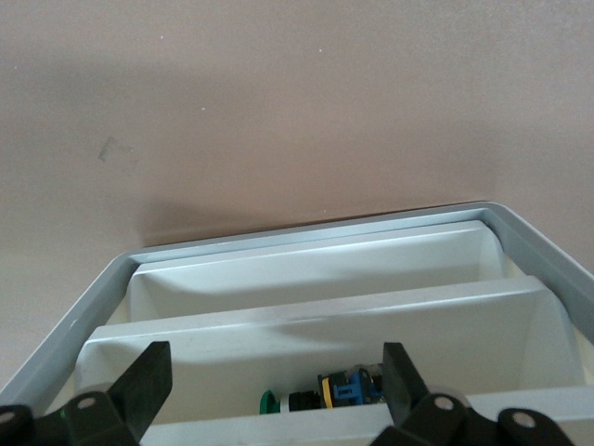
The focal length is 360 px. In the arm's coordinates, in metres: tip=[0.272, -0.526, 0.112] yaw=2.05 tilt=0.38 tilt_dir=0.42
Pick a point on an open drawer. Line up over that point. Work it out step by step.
Open drawer: pixel (325, 316)
Going straight down, the gripper lands at: (277, 363)
Gap right in the picture ~ 0.023 m
Gap up in the picture ~ 0.001 m
Picture right, in the arm's axes = (cos(yaw), sin(yaw)) = (cos(2.05), sin(2.05)) = (-0.461, 0.887)
Picture up, in the arm's axes = (-sin(yaw), cos(yaw)) = (-0.887, -0.461)
Move = gap right * picture right + gap up * picture up = 0.023 * (-0.461, 0.887) + 0.001 * (-0.887, -0.461) = (-0.011, 0.020) m
Goal = tip + move = (0.272, -0.526) + (-0.011, 0.020) = (0.261, -0.506) m
Length of the move = sqrt((-0.011)**2 + 0.020**2) = 0.023 m
Lined up before the move (within 0.02 m)? 0.023 >= 0.02, so no
